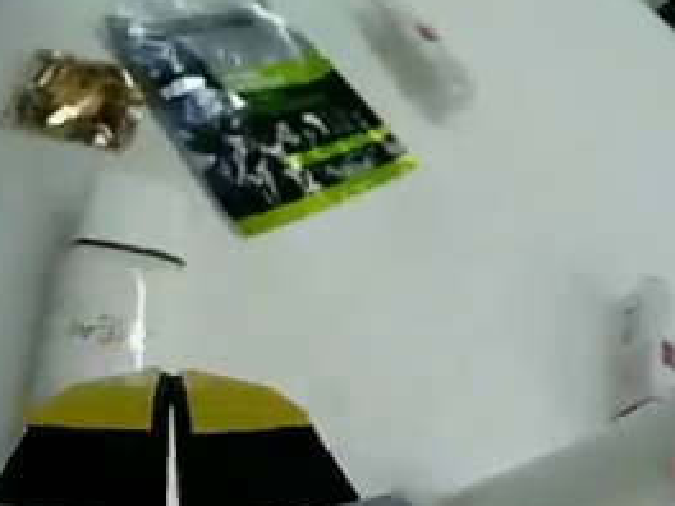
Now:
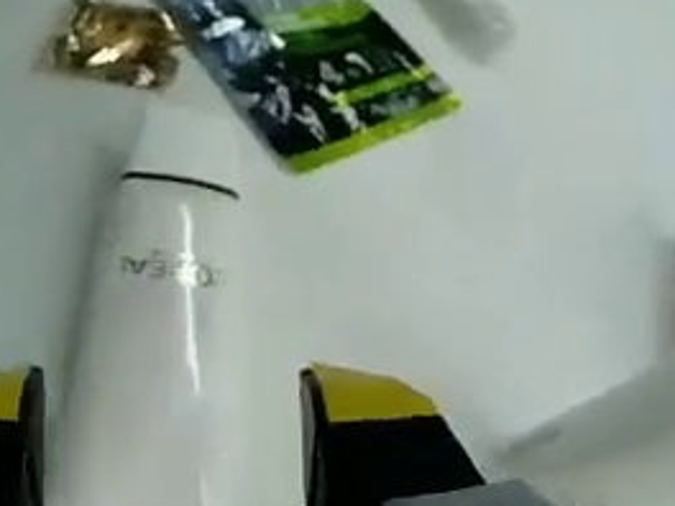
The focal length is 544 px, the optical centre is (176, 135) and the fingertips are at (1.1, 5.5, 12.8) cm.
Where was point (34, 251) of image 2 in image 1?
out of view
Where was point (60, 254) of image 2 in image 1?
[16, 312]
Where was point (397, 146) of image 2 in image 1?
[349, 208]
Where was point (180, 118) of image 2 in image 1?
[130, 186]
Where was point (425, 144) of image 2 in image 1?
[377, 206]
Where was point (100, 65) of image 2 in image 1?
[60, 124]
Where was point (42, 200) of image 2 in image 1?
[0, 258]
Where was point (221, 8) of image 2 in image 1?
[182, 66]
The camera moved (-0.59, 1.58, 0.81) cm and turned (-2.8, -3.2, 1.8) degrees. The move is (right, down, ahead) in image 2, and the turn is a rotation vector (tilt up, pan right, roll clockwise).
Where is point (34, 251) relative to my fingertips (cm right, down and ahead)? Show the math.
Match in image 1: out of view, so can't triangulate
Estimated depth ≈ 18.5 cm
Right of the camera ≈ -5.0 cm
Down from the camera ≈ 4.1 cm
Offset = (right, down, depth) - fingertips = (-5.0, 4.1, 18.5) - (1.1, 5.5, 12.8) = (-6.1, -1.4, 5.7) cm
Is that point where the fingertips would close? no
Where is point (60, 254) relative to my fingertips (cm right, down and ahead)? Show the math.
Match in image 1: (16, 312)
Lens distortion: too large to triangulate
Estimated depth ≈ 18.5 cm
Right of the camera ≈ -4.1 cm
Down from the camera ≈ 4.2 cm
Offset = (right, down, depth) - fingertips = (-4.1, 4.2, 18.5) - (1.1, 5.5, 12.8) = (-5.2, -1.3, 5.7) cm
Is that point where the fingertips would close? no
